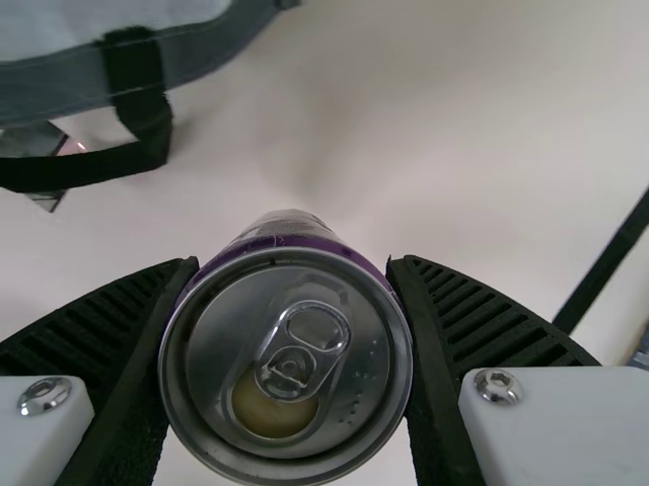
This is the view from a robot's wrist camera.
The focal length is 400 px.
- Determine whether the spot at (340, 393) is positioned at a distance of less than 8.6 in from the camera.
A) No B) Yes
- B) Yes
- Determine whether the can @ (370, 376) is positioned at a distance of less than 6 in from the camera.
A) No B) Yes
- B) Yes
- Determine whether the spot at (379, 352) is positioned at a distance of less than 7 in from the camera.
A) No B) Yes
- B) Yes
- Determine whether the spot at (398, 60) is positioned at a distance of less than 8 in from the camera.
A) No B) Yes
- A) No
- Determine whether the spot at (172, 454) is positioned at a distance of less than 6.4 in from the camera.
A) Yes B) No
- B) No
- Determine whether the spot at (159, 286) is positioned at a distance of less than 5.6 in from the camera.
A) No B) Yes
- B) Yes
